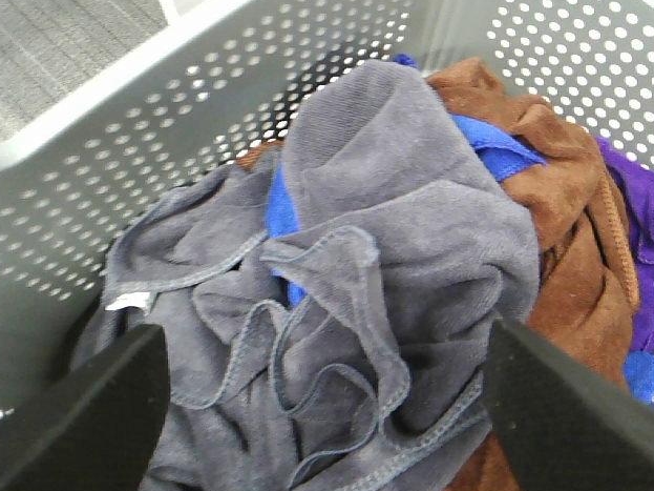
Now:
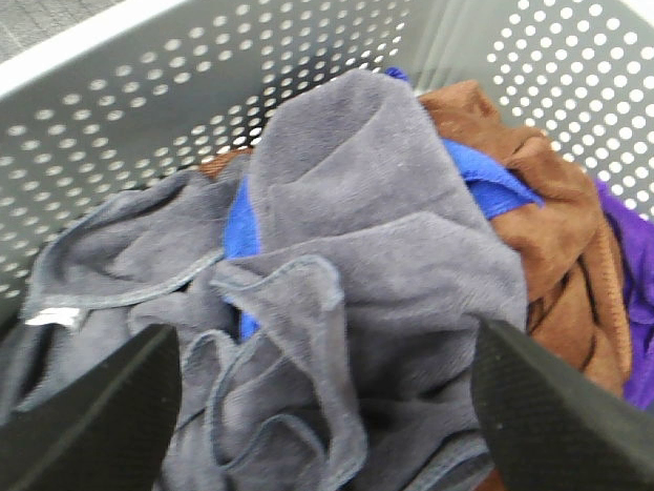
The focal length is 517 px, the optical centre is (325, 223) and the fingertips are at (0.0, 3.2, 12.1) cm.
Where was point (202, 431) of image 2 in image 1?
[267, 385]
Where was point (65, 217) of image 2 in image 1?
[129, 214]
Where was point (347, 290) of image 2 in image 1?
[380, 254]
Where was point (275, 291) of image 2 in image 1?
[318, 260]
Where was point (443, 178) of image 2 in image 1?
[455, 149]
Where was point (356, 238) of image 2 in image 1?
[383, 208]
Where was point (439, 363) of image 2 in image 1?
[465, 308]
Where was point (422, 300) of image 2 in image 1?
[446, 256]
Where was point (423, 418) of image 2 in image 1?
[456, 353]
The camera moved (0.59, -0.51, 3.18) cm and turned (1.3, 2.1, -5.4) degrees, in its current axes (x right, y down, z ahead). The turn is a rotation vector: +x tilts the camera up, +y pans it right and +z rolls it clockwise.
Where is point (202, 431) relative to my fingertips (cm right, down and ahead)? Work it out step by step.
Same point in image 1: (267, 385)
Lens distortion: small
Corrected for the turn = (267, 385) rotated by (-1.3, -2.1, 5.4) degrees = (231, 392)
Shift in y = 392 - 431 = -39 px
Pixels from centre = 392 - 223 = 169 px
Depth = (focal length * move down - pixels from centre * move ahead) / shift = (517 * (-0.51) - 169 * 3.18) / (-39) = (-263.67 - 537.42) / (-39) = -801.09 / (-39) = 20.5 cm
Right of the camera = (x - centre x) * depth / focal length = (202 - 325) * 20.5 / 517 = -4.9 cm
Down from the camera = (y - centre y) * depth / focal length = (431 - 223) * 20.5 / 517 = 8.2 cm
From the fingertips = (right, down, depth) - fingertips = (-4.9, 8.2, 20.5) - (0.0, 3.2, 12.1) = (-4.9, 5.0, 8.4) cm
Between the fingers? no
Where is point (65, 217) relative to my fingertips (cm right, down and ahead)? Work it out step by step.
Same point in image 1: (129, 214)
Lens distortion: small
Corrected for the turn = (129, 214) rotated by (-1.3, -2.1, 5.4) degrees = (108, 206)
Shift in x = 108 - 65 = 43 px
Pixels from centre = 108 - 325 = -217 px
Depth = (focal length * move right - pixels from centre * move ahead) / shift = (517 * 0.59 - (-217) * 3.18) / 43 = (305.03 - (-690.06)) / 43 = 995.09 / 43 = 23.1 cm
Right of the camera = (x - centre x) * depth / focal length = (65 - 325) * 23.1 / 517 = -11.6 cm
Down from the camera = (y - centre y) * depth / focal length = (217 - 223) * 23.1 / 517 = -0.3 cm
From the fingertips = (right, down, depth) - fingertips = (-11.6, -0.3, 23.1) - (0.0, 3.2, 12.1) = (-11.6, -3.5, 11.0) cm
Between the fingers? no
